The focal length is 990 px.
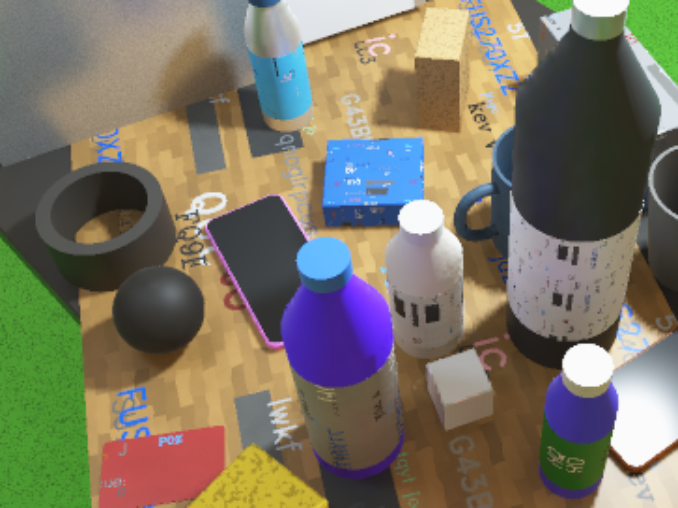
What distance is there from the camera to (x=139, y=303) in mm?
738

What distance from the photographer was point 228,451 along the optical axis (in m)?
0.727

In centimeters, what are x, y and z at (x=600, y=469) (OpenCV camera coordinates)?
(17.5, 14.5, 64.8)

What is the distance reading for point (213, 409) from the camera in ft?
2.457

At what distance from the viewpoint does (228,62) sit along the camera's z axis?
36.94 inches

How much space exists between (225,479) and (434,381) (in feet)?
0.509

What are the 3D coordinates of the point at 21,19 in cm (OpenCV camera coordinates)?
(-25.2, -18.9, 83.0)

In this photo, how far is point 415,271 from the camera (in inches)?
26.66

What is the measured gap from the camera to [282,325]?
1.984 feet

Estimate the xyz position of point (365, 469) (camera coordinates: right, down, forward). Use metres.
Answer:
(0.019, 0.149, 0.691)

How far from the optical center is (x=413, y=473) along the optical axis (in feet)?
2.289

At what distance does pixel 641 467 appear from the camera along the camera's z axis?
2.201 feet

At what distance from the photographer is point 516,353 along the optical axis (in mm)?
747
